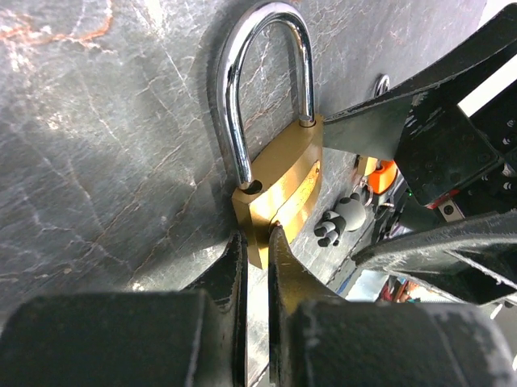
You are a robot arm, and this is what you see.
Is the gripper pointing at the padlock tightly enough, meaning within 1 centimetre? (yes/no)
No
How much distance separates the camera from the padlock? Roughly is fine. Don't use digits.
Thirteen centimetres
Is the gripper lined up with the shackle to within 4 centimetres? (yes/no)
No
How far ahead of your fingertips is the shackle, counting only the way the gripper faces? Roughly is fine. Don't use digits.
Three centimetres
